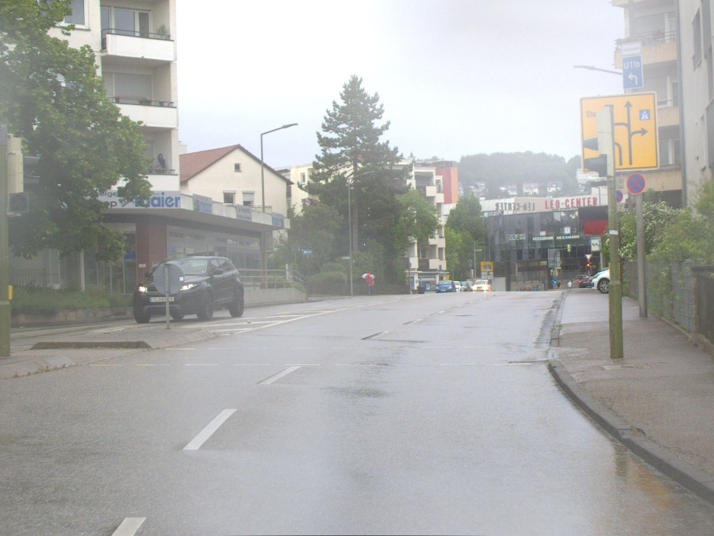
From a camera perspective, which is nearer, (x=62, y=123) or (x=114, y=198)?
(x=62, y=123)

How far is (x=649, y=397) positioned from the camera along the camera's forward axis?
14587 millimetres

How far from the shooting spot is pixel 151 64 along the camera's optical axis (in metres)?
63.8

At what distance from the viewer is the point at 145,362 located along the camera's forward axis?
21820 millimetres

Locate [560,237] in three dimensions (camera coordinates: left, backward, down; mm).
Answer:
(-4004, -30091, -586)

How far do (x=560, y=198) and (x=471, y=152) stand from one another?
1959mm

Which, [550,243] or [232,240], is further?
[232,240]

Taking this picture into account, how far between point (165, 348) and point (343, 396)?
9.24 meters

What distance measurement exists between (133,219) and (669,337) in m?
34.8

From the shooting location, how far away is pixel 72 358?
20986 mm

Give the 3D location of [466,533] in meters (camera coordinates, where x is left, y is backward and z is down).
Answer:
(-0.58, -8.16, 1.41)

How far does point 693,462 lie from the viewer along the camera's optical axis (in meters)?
10.3

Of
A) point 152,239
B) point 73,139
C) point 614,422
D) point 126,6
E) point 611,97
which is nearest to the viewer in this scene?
point 614,422

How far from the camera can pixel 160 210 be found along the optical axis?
55849 mm

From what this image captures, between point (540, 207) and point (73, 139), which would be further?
point (73, 139)

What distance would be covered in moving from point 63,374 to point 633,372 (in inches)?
285

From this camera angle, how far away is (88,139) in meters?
44.1

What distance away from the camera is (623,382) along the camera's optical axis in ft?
53.0

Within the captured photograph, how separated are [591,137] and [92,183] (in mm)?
20382

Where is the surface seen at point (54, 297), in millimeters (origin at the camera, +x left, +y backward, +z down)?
(8748, -44132, 841)

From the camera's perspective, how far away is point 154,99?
64.3m

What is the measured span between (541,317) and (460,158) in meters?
3.48

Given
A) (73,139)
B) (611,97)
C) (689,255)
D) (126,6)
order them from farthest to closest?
(126,6), (73,139), (611,97), (689,255)
